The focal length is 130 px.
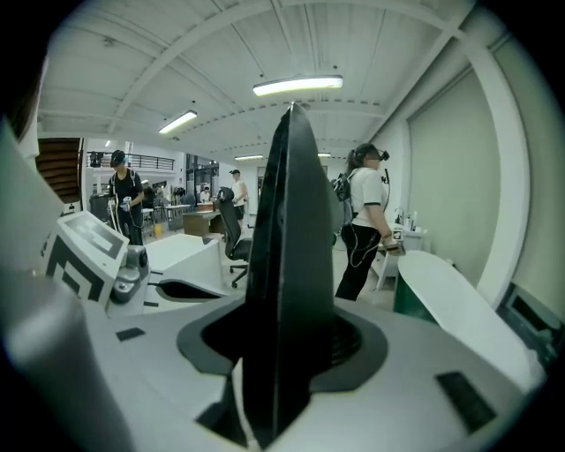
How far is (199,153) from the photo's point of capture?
4097 millimetres

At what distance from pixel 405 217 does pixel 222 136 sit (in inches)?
187.66

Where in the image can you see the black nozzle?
(288, 265)

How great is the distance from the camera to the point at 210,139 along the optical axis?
3.396 m

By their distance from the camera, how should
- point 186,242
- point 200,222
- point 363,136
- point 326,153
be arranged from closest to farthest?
point 186,242, point 200,222, point 363,136, point 326,153

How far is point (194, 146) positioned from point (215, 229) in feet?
11.275

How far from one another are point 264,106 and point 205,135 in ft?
7.044

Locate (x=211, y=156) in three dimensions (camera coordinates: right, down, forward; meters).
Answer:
(-2.789, -2.766, 4.419)

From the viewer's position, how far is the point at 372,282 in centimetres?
153.8

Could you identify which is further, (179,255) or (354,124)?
(354,124)

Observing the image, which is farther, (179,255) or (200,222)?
(200,222)

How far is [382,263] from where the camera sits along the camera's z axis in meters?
1.392

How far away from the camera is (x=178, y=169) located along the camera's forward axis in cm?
450.7

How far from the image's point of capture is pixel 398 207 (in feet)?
5.552

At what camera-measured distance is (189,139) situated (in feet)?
10.294

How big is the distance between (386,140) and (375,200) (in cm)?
253.3

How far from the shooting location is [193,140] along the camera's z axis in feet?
10.693

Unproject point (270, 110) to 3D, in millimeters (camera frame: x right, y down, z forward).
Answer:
(-258, -2307, 2111)
